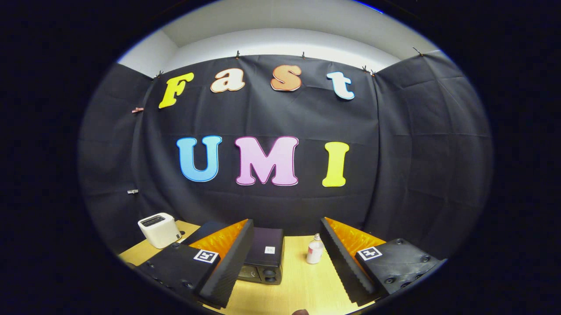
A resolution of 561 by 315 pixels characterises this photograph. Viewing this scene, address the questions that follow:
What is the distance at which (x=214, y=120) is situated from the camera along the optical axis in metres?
0.777

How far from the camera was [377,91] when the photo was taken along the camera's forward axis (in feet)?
2.709

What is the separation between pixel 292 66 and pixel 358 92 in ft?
1.725

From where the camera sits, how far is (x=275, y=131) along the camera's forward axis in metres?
0.805

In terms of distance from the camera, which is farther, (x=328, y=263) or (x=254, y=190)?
(x=254, y=190)

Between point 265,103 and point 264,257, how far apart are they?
85.2cm

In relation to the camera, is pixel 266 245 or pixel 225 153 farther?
pixel 225 153

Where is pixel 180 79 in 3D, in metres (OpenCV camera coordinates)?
(-0.831, -0.766, 0.713)

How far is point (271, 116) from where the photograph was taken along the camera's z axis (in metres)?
0.793

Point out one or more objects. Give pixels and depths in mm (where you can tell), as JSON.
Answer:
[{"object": "black toaster oven", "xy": [264, 256], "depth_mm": 321}, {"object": "wooden table", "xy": [302, 285]}, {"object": "small white bottle", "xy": [314, 249], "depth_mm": 444}, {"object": "white toaster", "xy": [159, 229]}]

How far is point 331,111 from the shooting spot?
830mm

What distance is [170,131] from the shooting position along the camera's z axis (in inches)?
29.64

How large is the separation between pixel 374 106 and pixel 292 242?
1172 millimetres

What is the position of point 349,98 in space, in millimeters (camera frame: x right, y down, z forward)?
(452, -522, 833)

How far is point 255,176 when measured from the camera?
82.1 centimetres

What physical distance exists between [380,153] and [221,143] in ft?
3.458

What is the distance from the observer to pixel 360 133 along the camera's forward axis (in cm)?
85.4

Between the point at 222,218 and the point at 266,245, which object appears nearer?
the point at 266,245
